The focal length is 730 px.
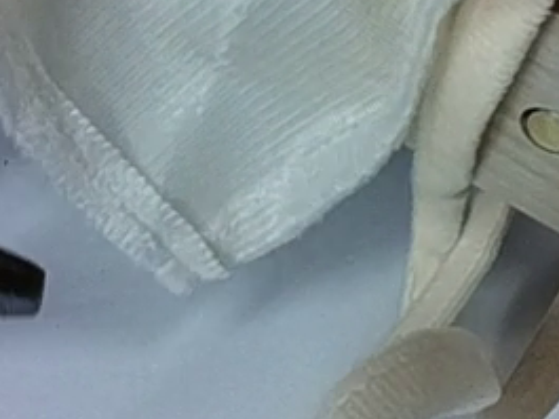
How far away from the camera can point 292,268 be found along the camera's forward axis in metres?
0.203

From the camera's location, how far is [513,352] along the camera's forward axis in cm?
19.0

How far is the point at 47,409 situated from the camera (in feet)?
0.590

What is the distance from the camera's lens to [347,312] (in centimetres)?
19.7

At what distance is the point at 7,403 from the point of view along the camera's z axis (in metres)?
0.180

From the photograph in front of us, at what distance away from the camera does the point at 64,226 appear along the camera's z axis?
0.682 ft

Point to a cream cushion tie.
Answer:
(422, 377)

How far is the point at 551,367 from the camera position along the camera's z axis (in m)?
0.129

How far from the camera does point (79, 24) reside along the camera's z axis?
9.5 centimetres
